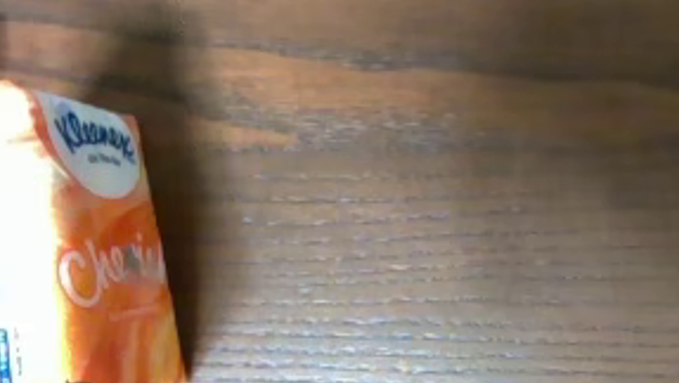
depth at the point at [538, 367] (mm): 189
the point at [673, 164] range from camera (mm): 182
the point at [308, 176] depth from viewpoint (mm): 206
